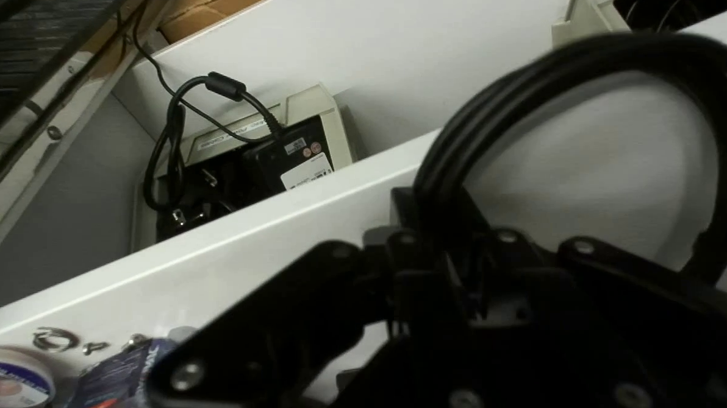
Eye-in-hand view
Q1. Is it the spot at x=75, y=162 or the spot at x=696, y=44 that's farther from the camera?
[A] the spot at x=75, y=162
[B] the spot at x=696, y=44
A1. A

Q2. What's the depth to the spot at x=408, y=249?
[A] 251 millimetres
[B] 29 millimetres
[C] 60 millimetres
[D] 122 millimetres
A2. D

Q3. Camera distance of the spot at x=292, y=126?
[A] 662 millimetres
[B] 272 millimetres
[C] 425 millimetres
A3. C

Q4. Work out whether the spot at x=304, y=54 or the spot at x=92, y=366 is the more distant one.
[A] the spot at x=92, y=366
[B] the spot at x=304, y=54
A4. B

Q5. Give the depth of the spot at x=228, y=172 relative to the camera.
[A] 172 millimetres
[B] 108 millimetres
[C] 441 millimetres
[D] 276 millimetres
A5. C

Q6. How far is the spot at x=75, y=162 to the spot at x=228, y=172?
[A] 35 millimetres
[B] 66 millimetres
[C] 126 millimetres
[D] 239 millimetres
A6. C

